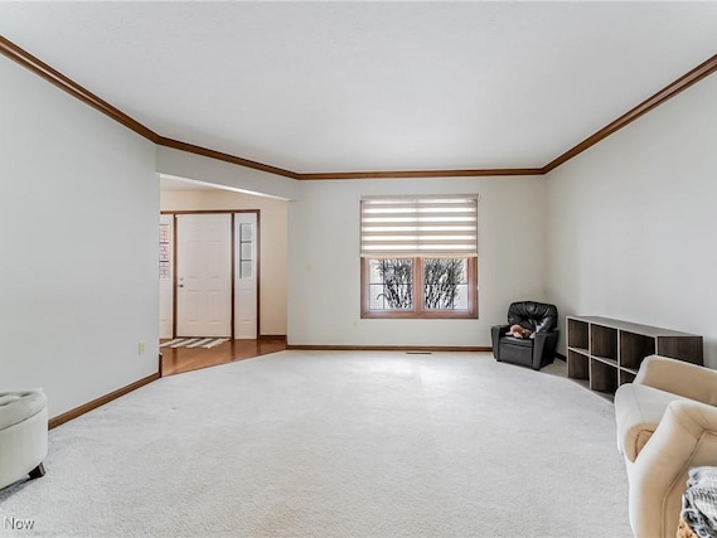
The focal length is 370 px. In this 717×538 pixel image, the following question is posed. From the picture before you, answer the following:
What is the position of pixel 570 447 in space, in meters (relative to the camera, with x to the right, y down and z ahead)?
(1.39, 1.18, 2.43)

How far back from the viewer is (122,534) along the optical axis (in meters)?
1.68

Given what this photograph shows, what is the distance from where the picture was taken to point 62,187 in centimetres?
300

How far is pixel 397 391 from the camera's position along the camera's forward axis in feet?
12.0

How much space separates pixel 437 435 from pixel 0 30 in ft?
12.6

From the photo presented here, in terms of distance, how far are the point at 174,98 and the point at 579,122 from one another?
379 cm

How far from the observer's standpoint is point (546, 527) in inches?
65.9

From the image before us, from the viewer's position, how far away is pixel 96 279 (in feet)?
10.9

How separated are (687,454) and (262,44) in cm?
293

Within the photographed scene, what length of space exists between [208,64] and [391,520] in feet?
9.91

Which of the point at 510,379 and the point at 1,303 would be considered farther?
the point at 510,379

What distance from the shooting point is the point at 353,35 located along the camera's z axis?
2291mm

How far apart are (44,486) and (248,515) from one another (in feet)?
3.95

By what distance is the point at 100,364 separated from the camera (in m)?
3.37

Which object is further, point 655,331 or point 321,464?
point 655,331

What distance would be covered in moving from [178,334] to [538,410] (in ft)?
19.6

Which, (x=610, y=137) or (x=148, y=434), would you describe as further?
(x=610, y=137)

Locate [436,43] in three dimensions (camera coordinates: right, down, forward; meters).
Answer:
(0.50, -1.43, 2.36)

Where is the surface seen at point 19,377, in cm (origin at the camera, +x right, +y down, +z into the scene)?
(-231, 74, 261)

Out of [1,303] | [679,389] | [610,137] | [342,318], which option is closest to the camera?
[679,389]

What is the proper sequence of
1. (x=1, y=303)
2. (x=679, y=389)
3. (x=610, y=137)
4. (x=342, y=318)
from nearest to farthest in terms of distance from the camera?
(x=679, y=389)
(x=1, y=303)
(x=610, y=137)
(x=342, y=318)

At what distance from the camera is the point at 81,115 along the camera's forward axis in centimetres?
315

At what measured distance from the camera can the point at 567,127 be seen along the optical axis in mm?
3828
